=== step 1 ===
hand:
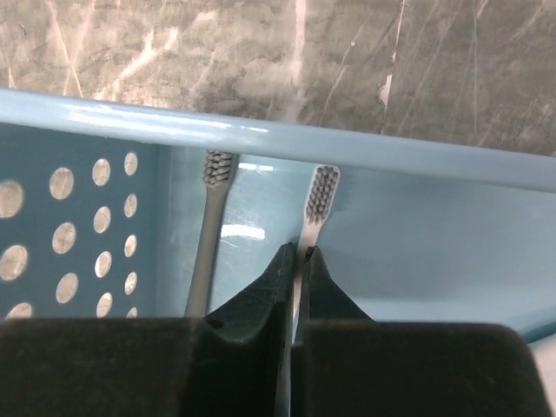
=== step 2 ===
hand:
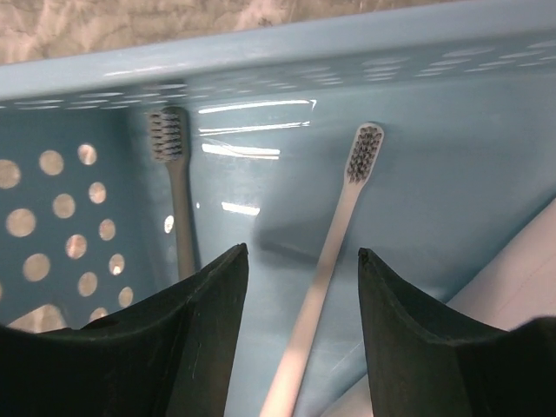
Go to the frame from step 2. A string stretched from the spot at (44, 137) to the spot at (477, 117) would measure 0.144 metres.
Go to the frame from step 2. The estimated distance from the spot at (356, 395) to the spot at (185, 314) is 0.122 metres.
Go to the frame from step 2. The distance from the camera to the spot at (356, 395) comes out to 0.172 metres.
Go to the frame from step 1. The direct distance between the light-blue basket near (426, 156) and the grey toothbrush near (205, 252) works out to 0.111 metres.
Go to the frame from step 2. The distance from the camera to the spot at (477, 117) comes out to 0.128 metres.
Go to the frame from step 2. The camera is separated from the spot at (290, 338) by 0.173 metres.
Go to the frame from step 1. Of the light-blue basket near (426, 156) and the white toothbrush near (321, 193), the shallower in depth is the light-blue basket.
